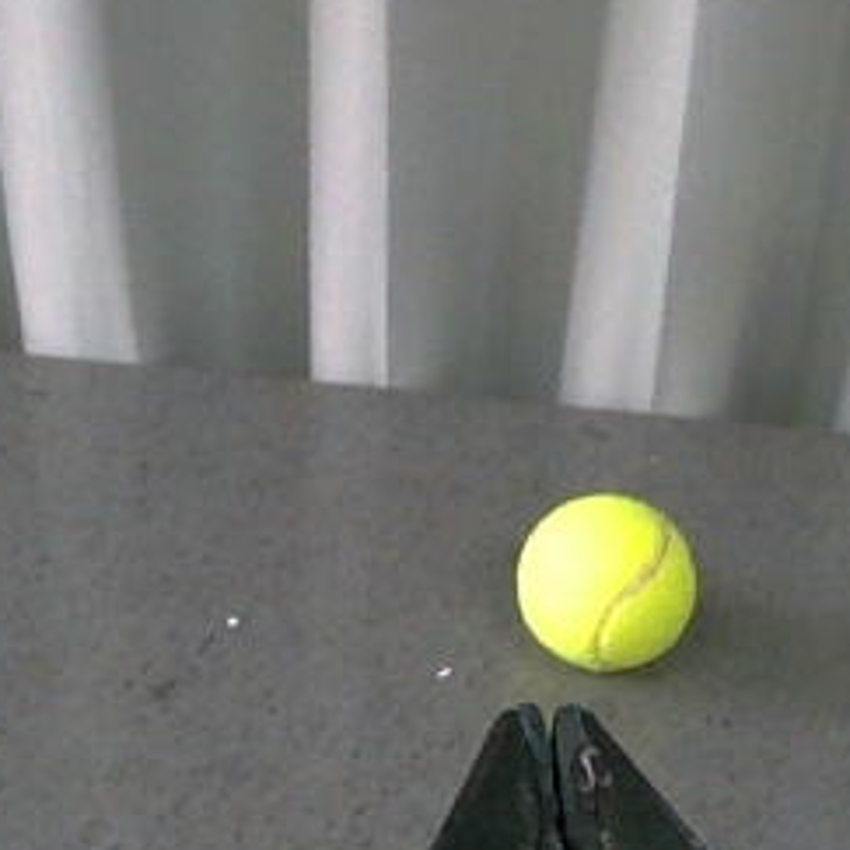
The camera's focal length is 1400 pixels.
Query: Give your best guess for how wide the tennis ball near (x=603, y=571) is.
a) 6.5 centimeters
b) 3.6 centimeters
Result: a)
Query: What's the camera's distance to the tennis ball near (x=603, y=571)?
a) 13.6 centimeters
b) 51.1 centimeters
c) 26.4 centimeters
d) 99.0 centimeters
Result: b)
